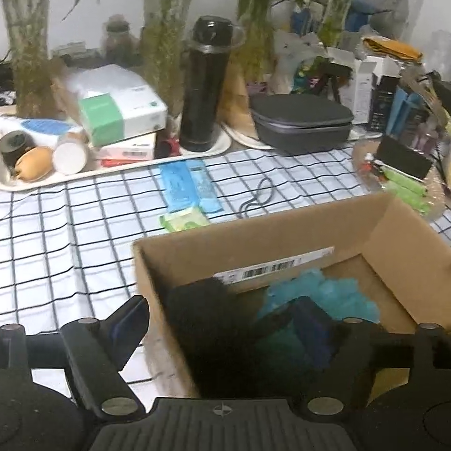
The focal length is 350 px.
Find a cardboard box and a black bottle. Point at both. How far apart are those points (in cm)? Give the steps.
Cardboard box: pixel (403, 239), depth ≈ 31.9 cm
Black bottle: pixel (208, 85), depth ≈ 54.3 cm
Offset across the image ≈ 32.0 cm
Depth offset = 54.3 − 31.9 = 22.4 cm
Total distance = √(offset across the image² + depth offset²) = √(32.0² + 22.4²) = 39.1 cm
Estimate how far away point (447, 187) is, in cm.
65.0
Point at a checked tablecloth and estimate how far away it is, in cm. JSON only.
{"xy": [38, 249], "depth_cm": 41.1}
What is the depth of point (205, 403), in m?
0.063
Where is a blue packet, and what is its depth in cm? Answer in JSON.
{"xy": [185, 188], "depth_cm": 52.7}
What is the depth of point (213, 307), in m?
0.256
